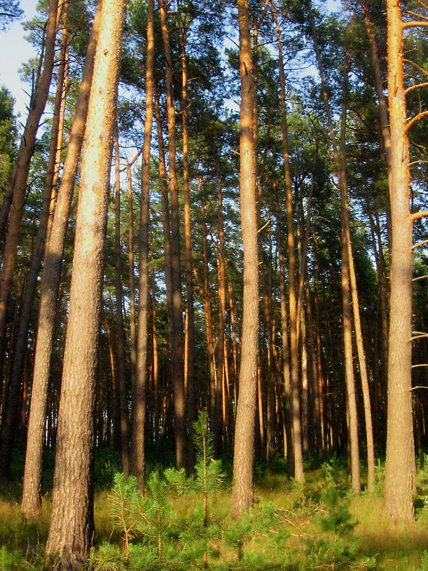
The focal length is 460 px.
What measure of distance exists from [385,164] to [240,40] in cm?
657

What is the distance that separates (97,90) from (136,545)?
212 inches

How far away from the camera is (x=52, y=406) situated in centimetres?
3014

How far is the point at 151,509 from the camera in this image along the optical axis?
11.4 feet

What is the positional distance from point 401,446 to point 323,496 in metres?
4.71

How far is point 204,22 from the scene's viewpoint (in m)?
14.2

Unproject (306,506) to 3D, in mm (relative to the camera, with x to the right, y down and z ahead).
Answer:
(1852, 4416, 9203)

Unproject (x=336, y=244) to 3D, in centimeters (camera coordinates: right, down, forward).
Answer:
(551, -185, 2074)

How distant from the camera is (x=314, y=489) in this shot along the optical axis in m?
11.5

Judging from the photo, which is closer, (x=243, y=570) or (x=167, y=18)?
(x=243, y=570)

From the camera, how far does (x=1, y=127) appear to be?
17834 mm

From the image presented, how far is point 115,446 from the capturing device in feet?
75.3

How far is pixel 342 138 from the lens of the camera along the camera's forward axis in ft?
44.4

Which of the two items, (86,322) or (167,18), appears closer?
(86,322)

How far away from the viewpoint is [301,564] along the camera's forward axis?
4.37m

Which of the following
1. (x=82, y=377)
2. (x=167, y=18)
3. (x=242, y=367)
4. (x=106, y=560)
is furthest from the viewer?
(x=167, y=18)

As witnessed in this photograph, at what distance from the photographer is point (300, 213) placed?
61.6 ft

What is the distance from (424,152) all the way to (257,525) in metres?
10.5

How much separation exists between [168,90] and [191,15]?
248 centimetres

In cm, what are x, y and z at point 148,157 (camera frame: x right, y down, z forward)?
(-165, -321, 1174)

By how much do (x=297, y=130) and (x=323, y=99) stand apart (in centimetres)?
268

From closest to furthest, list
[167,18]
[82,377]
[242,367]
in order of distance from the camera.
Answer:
[82,377], [242,367], [167,18]

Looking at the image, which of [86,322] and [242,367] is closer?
[86,322]
